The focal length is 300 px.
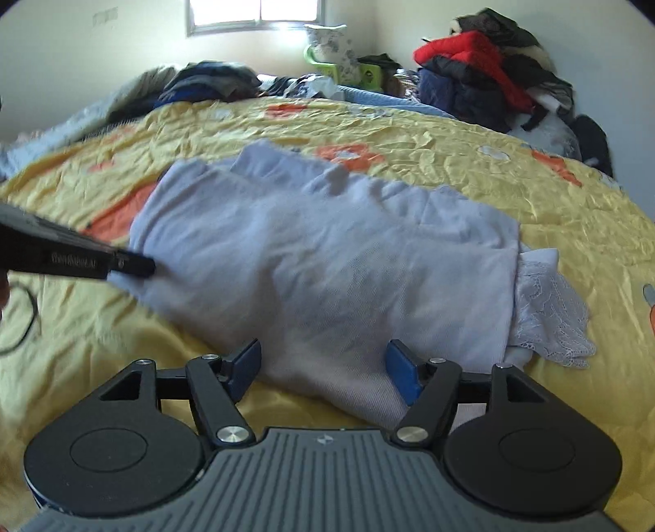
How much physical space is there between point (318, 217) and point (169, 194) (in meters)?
0.150

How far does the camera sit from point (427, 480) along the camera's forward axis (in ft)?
0.139

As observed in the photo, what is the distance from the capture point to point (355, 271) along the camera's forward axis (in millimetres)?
197

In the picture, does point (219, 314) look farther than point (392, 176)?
No

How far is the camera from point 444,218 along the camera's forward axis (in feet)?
0.856

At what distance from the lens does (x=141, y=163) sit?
15.43 inches

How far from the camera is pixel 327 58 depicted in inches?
69.41

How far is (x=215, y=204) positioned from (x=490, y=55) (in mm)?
1539

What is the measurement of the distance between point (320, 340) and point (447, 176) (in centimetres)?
28.8

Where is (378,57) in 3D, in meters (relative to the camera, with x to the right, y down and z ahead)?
(0.470, -1.847, 2.101)

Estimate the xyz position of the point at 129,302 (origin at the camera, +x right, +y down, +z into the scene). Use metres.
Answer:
(-0.138, 0.020, 0.185)

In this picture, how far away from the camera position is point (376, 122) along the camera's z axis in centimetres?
53.7

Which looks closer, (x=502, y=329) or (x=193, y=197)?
(x=502, y=329)

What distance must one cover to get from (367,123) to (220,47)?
6.367 feet

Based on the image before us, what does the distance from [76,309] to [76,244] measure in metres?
0.101

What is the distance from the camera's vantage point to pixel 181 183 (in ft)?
0.911

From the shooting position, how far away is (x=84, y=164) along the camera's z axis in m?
0.424

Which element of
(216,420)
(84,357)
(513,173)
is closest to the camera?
(216,420)

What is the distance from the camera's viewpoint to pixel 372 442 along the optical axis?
0.180 ft

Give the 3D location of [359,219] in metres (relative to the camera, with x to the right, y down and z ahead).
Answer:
(0.030, -0.045, 0.249)

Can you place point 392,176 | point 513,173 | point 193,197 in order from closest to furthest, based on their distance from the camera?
1. point 193,197
2. point 392,176
3. point 513,173

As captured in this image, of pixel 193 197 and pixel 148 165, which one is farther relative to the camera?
pixel 148 165

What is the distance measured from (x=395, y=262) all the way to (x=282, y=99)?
28.01 inches
